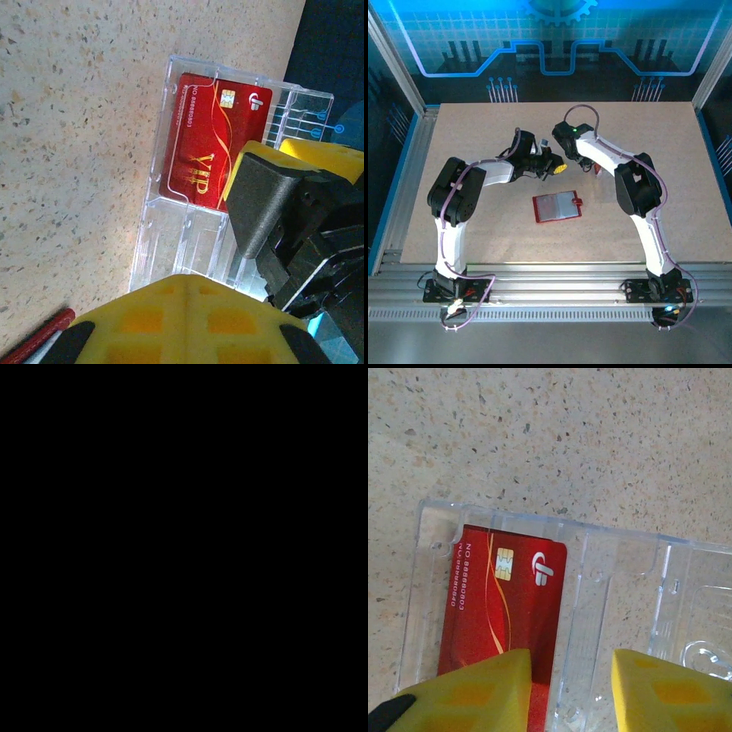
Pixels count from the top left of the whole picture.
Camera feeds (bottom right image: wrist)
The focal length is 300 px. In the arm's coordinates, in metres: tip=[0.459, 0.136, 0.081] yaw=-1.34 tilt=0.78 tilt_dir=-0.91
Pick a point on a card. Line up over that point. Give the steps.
Card: pixel (504, 603)
Going straight down, the gripper lands at: (479, 609)
Error right in the image ≈ -0.009 m (measured parallel to the ground, though from here the point appears right of the landing spot)
Error up in the image ≈ 0.015 m
Image right, in the arm's axes = (cos(yaw), sin(yaw)) = (cos(-1.34), sin(-1.34)) = (0.229, -0.973)
Image up, in the arm's axes = (-sin(yaw), cos(yaw)) = (0.973, 0.229)
Move = error right × image right + error up × image up = -0.009 × (0.229, -0.973) + 0.015 × (0.973, 0.229) = (0.013, 0.012) m
Goal = tip + move = (0.459, 0.136) + (0.013, 0.012) = (0.472, 0.148) m
Distance to move = √(0.013² + 0.012²) = 0.018 m
Already lined up (within 0.02 m)? 0.018 < 0.02, so yes
